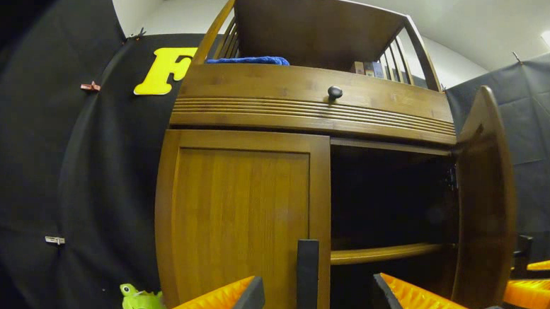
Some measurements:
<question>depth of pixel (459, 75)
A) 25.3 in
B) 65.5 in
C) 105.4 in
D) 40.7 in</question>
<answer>B</answer>
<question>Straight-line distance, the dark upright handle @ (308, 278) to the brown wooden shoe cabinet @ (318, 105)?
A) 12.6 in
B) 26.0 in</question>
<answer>A</answer>
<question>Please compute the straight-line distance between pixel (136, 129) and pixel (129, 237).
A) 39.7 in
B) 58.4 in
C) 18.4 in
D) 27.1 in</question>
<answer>C</answer>
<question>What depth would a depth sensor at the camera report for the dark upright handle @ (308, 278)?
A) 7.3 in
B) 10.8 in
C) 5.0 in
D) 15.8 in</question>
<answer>B</answer>
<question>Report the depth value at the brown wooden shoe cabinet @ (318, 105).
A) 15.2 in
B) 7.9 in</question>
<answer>A</answer>
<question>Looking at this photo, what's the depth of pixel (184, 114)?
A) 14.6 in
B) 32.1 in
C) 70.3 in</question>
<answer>A</answer>
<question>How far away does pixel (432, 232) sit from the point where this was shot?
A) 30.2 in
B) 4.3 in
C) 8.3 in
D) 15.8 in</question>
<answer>D</answer>
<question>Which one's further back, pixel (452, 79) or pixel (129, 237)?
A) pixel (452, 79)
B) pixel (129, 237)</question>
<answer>A</answer>
